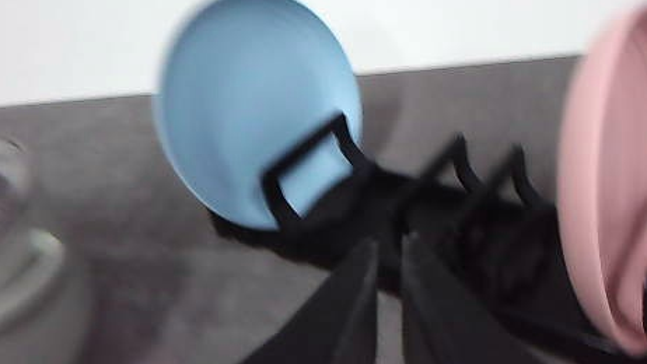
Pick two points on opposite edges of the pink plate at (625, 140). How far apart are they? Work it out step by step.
Actual span ≈ 17.0 cm
Edge pixels: (625, 14), (625, 350)
Span in the image = 350 - 14 = 336 px
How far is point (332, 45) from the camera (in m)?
0.58
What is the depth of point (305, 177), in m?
0.55
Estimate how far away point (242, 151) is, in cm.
52.0
